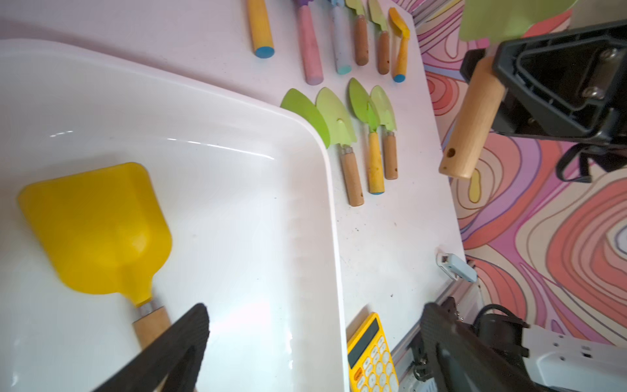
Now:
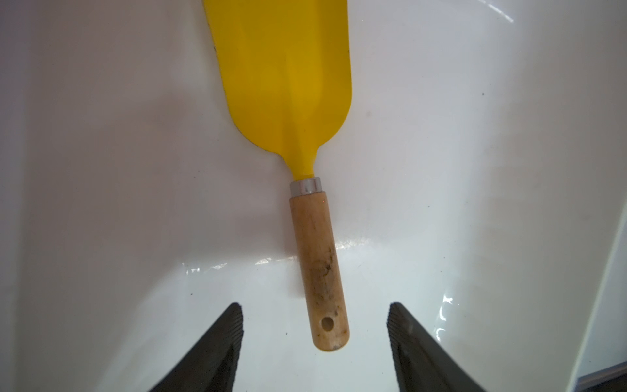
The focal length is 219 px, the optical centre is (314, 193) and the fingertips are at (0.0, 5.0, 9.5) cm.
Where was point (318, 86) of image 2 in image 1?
[146, 232]
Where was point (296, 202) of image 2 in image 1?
[137, 324]
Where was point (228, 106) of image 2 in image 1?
[61, 277]
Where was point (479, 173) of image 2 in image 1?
[286, 244]
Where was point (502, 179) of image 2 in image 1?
[298, 245]
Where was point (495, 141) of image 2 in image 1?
[290, 223]
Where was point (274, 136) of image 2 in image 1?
[111, 281]
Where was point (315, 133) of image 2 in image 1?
[149, 266]
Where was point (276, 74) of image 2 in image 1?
[106, 237]
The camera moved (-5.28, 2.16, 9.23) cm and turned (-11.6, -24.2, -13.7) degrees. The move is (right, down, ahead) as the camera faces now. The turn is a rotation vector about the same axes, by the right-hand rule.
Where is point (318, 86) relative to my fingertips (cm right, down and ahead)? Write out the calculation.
In image 1: (146, 232)
Lens distortion: small, but non-square pixels can throw off triangulation
Depth by eye: about 11.4 cm
Right of the camera: about 0.2 cm
Down from the camera: about -5.2 cm
Offset = (right, down, depth) - fingertips = (0.2, -5.2, 11.4) - (0.0, 5.0, 9.5) = (0.2, -10.2, 1.9) cm
If I closed now, would that point be between the fingertips? no
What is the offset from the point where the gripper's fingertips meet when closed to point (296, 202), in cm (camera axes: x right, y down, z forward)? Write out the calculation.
In image 1: (137, 324)
Lens distortion: small
Corrected for the turn = (137, 324) rotated by (11.6, 24.2, 13.7) degrees = (249, 227)
Disparity in x = 249 - 296 = -47 px
Pixels from centre = 249 - 314 = -65 px
Depth = (focal length * move right - pixels from centre * move ahead) / disparity = (219 * (-5.28) - (-65) * 9.23) / (-47) = (-1156.32 - (-599.95)) / (-47) = -556.37 / (-47) = 11.8 cm
Right of the camera = (x - centre x) * depth / focal length = (296 - 314) * 11.8 / 219 = -1.0 cm
Down from the camera = (y - centre y) * depth / focal length = (202 - 193) * 11.8 / 219 = 0.5 cm
Offset = (right, down, depth) - fingertips = (-1.0, 0.5, 11.8) - (0.0, 5.0, 9.5) = (-1.0, -4.5, 2.3) cm
If I closed now, would that point be between the fingertips? no
